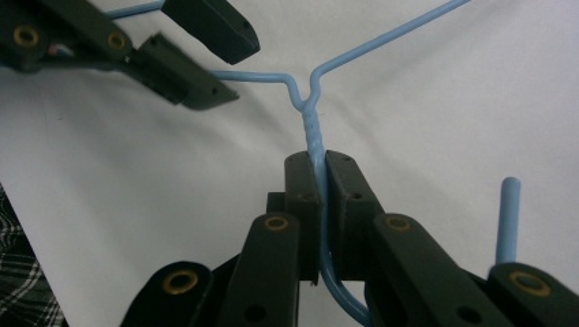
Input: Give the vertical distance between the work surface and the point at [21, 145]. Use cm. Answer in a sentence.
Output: The point at [21, 145] is 0.0 cm above the work surface.
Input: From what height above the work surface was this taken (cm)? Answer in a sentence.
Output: The camera is 14.8 cm above the work surface.
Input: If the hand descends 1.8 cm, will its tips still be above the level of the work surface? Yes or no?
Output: yes
